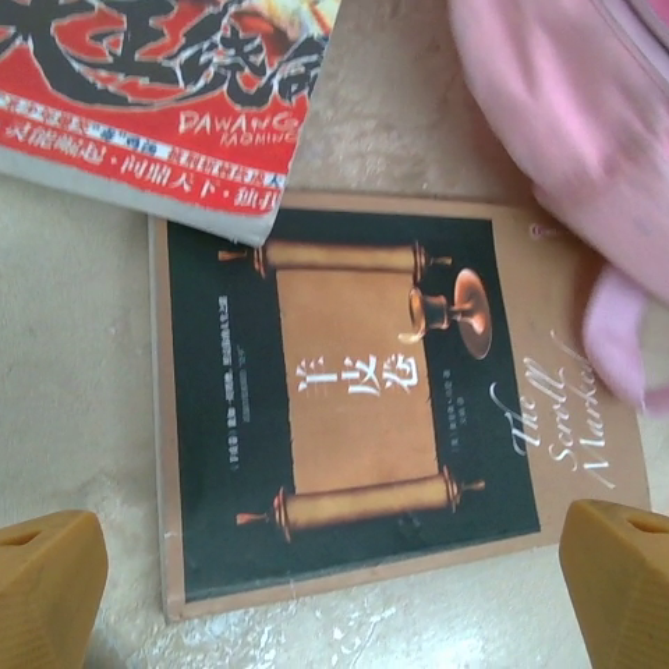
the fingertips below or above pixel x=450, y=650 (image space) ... above
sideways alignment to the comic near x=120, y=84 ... 2.9 in to the left
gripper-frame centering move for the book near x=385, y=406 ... 0.9 in to the right, then 1.7 in down
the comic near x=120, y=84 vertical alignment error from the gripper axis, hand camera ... 2.6 in up
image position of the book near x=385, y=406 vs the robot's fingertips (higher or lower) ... higher
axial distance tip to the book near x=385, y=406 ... 4.0 in
